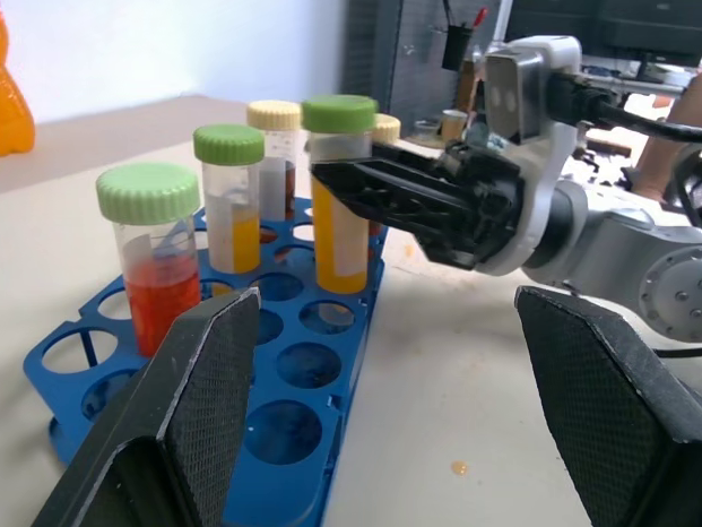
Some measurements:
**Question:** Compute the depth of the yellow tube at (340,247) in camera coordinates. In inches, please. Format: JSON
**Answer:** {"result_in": 8.9}

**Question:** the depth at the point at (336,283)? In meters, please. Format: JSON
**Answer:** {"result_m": 0.237}

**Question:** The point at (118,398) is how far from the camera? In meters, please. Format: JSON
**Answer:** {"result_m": 0.063}

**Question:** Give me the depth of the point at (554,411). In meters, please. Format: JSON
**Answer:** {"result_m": 0.085}

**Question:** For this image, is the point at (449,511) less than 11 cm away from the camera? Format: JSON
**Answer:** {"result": false}

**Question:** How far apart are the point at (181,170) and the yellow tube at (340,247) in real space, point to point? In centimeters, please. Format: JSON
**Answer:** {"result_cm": 8.6}

